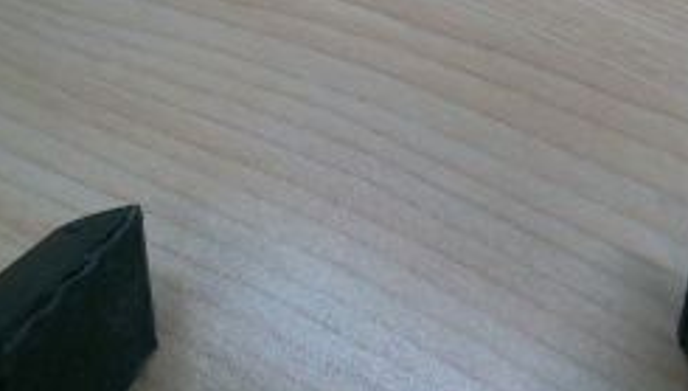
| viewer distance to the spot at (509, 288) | 4.1 in |
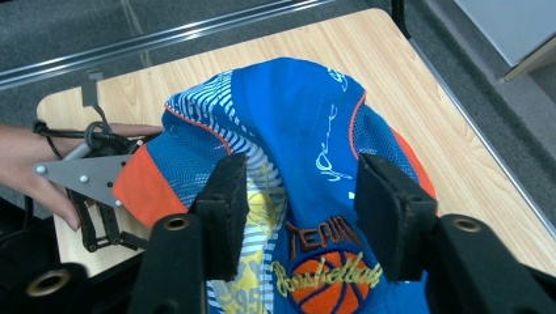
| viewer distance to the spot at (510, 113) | 47.9 in |
